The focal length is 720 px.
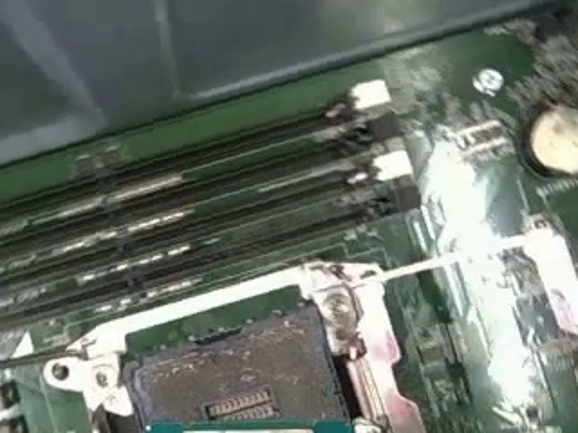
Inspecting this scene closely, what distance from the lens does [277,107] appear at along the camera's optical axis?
0.698 feet

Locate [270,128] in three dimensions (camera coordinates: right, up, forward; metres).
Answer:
(-0.006, 0.026, 0.212)

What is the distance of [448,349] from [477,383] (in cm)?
1.3

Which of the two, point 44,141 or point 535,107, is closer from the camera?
point 44,141

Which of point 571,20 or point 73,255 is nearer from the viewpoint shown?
point 73,255

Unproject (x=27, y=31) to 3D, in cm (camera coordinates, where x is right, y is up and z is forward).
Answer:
(-4.7, 3.4, 12.6)

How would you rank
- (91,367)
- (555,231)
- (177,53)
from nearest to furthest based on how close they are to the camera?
(177,53) → (91,367) → (555,231)

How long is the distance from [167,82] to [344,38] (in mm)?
50

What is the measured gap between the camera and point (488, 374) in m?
0.216

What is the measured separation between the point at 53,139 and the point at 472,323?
5.26 inches

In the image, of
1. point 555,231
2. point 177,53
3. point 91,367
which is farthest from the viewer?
point 555,231

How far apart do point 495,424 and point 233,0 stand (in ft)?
0.474

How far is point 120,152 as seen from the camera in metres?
0.209

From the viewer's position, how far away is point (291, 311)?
0.682ft

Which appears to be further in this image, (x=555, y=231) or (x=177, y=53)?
(x=555, y=231)

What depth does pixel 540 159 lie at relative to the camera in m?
0.217

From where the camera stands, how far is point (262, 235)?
20.9 centimetres

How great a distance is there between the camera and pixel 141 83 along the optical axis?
6.94 inches

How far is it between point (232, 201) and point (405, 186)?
1.95 inches

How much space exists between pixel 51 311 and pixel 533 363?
142mm

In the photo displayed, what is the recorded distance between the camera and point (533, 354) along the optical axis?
0.715 feet

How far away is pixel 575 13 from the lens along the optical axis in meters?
0.226

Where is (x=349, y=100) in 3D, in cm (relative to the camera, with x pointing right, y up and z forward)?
(1.6, 3.2, 20.3)
